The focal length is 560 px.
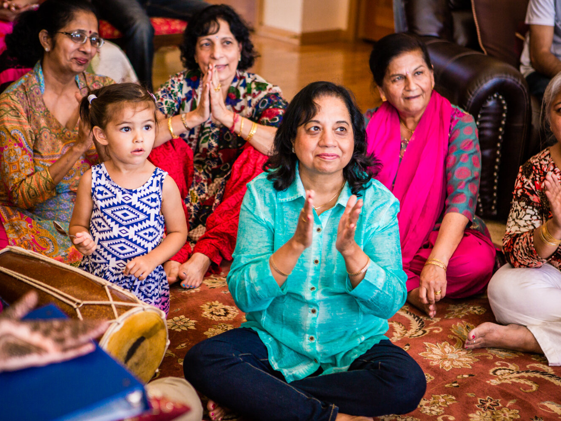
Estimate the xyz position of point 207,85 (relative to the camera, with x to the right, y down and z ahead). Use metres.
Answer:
(-0.31, -0.53, 2.40)

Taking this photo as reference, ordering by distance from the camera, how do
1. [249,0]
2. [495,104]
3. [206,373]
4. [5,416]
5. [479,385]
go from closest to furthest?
[5,416], [206,373], [479,385], [495,104], [249,0]

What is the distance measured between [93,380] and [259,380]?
0.61m

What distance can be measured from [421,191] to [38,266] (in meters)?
1.46

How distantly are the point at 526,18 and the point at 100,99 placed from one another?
7.95ft

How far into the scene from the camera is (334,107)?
1546mm

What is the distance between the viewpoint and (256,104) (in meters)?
2.66

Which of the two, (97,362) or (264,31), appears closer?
(97,362)

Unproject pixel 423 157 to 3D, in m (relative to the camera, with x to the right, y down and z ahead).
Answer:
(0.57, -0.21, 2.27)

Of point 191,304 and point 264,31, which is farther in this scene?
point 264,31

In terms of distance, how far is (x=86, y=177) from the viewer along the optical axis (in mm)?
1851

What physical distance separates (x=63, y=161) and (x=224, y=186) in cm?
77

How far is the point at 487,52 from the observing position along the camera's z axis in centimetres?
318

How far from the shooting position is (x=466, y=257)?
221cm

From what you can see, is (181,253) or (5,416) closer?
(5,416)

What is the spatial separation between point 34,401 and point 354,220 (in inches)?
30.1

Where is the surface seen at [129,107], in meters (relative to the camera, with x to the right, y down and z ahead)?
(-0.47, -0.32, 1.77)

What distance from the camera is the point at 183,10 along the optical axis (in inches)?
154

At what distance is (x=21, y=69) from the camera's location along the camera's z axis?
9.44ft

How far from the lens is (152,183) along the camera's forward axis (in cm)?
186

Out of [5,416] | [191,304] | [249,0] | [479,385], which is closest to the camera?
[5,416]

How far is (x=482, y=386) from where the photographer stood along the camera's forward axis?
175cm

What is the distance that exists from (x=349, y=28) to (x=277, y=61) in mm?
1564
